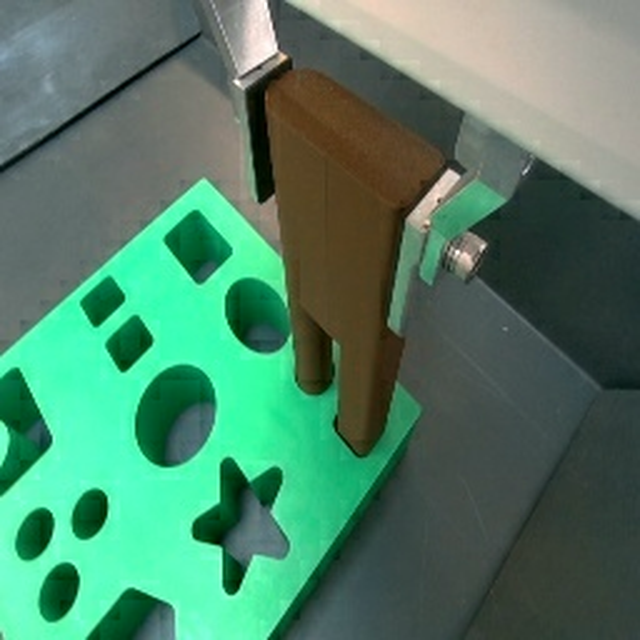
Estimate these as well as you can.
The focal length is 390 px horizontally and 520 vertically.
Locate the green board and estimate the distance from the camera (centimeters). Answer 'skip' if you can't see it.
(141, 513), 22.7 centimetres

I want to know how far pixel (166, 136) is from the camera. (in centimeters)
Approx. 43.5 centimetres.

